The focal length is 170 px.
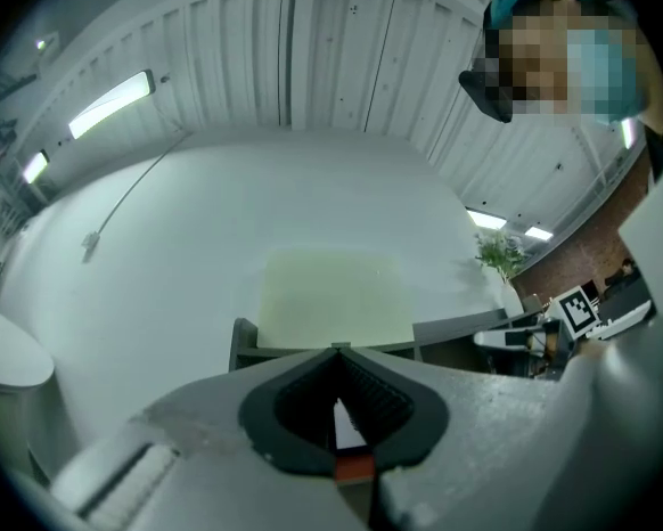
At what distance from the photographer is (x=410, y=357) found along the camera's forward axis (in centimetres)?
27.1

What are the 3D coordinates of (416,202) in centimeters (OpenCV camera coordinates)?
(40.5, -30.2, 73.8)

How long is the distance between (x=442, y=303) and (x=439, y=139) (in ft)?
5.611

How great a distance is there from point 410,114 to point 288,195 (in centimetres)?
140.4

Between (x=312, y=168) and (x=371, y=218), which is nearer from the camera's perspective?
(x=371, y=218)

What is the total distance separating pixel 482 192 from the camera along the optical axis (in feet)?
5.705

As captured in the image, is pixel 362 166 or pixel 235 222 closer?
pixel 235 222

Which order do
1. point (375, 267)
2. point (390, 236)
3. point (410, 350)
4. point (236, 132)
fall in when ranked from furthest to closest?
point (236, 132), point (390, 236), point (375, 267), point (410, 350)

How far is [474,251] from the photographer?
0.619 meters

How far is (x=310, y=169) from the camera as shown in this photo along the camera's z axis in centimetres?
78.4

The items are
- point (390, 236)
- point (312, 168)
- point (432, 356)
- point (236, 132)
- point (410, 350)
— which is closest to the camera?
point (410, 350)

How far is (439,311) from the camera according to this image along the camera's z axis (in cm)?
46.1

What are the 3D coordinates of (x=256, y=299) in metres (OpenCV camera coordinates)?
(-0.196, 0.089, 0.427)

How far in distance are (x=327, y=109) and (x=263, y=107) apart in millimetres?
519

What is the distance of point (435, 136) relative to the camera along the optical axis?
124.4cm

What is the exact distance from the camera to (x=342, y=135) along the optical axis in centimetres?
113.0

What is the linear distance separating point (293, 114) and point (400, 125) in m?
0.933

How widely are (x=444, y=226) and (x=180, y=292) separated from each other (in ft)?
3.338

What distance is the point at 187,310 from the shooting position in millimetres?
381

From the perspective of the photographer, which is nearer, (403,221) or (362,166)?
(403,221)

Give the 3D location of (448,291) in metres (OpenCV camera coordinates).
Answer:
(0.386, 0.087, 0.501)

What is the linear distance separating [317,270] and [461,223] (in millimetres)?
750

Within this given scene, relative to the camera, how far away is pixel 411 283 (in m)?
0.503
